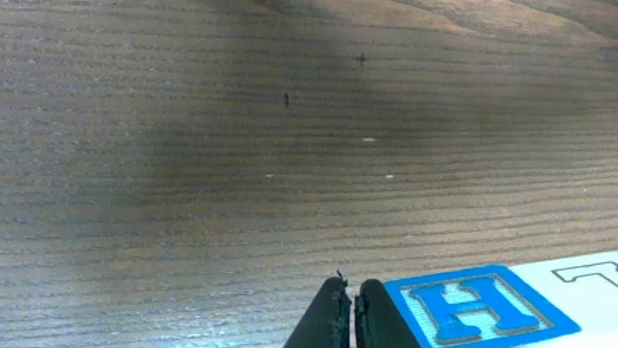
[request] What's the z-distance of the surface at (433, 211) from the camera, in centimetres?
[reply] Roughly 19.1 centimetres.
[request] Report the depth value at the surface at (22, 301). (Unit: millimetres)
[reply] Roughly 155 millimetres.
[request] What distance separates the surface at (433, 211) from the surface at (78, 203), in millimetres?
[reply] Roughly 135 millimetres.
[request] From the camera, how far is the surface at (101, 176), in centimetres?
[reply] Roughly 16.3 centimetres.
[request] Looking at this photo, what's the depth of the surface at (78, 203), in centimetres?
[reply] Roughly 16.1 centimetres.
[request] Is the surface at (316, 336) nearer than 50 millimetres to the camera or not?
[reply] No.
